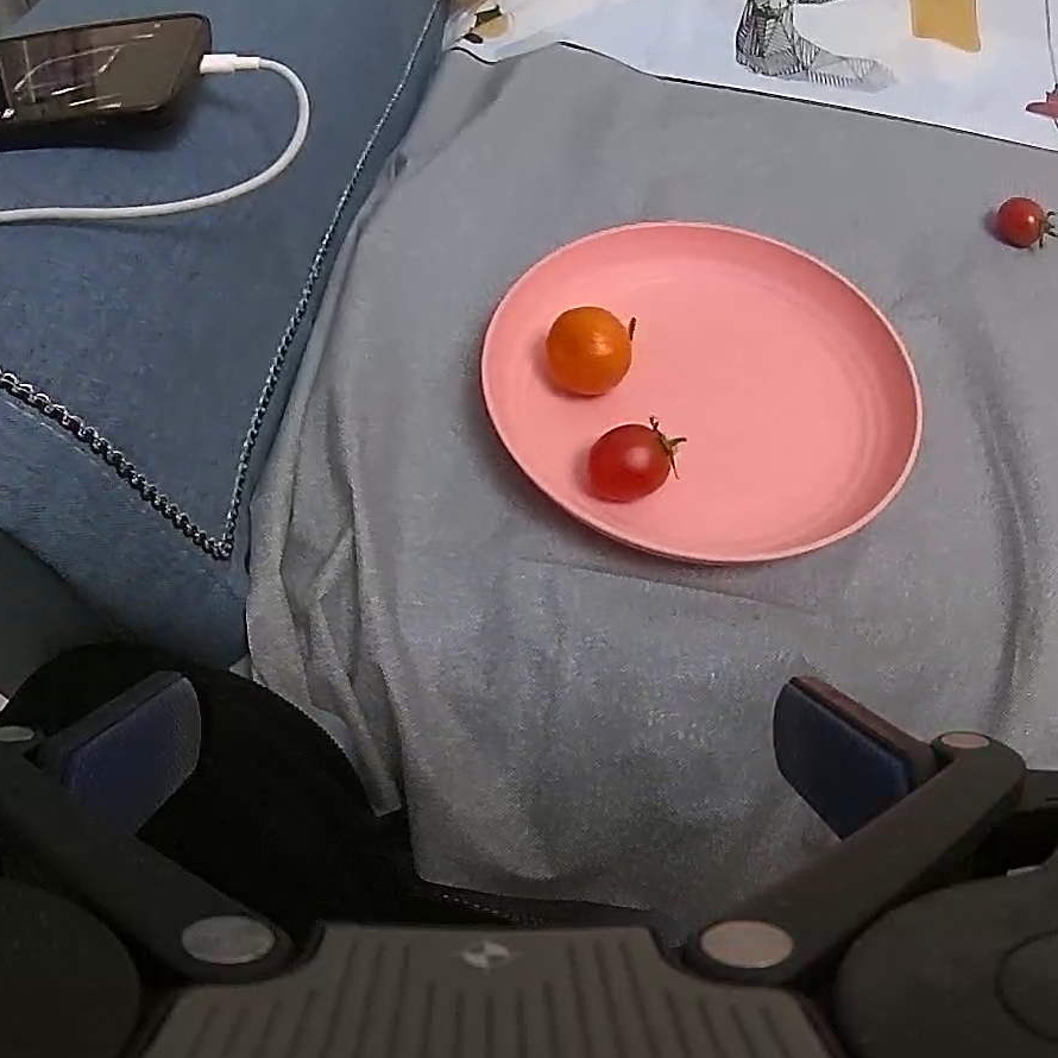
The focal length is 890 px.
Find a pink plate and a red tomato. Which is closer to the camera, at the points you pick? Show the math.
Pink plate: pixel (763, 358), depth ≈ 41.0 cm
Red tomato: pixel (631, 460), depth ≈ 35.6 cm
Compare the depths: 35.6 < 41.0
Closer: red tomato
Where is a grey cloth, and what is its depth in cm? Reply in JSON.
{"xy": [565, 701], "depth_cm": 32.2}
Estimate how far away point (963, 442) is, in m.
0.381
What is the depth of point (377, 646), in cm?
32.0
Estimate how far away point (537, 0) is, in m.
0.632
